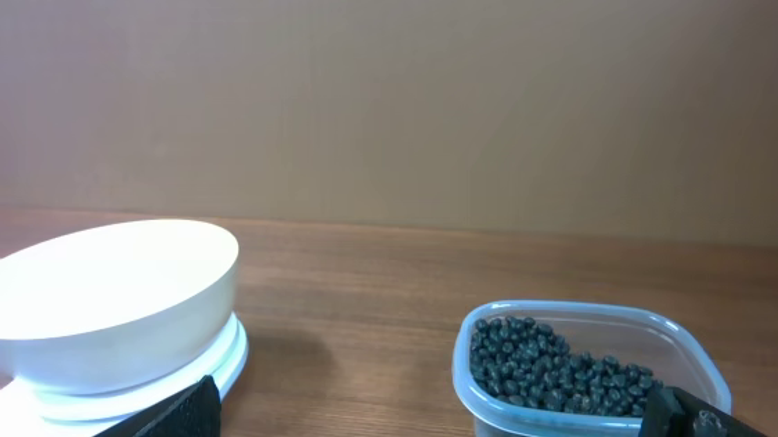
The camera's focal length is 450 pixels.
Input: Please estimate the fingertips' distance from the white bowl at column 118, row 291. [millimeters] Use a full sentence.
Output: From the end effector fingertips to the white bowl at column 118, row 291 it is 387 millimetres.
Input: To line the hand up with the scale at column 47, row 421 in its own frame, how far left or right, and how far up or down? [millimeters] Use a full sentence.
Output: Aligning the claw with the scale at column 47, row 421 in the tool frame takes 254 millimetres left and 154 millimetres down.
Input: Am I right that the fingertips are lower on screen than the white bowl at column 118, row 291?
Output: Yes.
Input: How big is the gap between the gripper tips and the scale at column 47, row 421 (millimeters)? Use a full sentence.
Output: The scale sits 328 millimetres from the gripper's fingertips.
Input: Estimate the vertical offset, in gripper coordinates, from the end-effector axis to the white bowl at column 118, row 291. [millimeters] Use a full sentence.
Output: The gripper's vertical error to the white bowl at column 118, row 291, expressed in its own frame, is 121 millimetres down.
